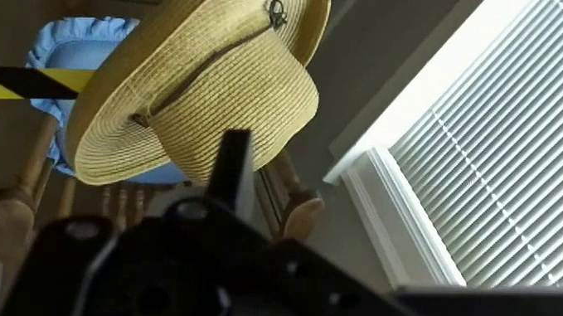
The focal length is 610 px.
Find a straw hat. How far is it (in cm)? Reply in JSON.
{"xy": [201, 76], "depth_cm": 51.0}
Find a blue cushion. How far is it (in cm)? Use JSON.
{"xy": [75, 43], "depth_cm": 104.8}
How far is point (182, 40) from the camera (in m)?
0.484
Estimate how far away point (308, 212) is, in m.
1.097
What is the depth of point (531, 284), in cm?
98.9
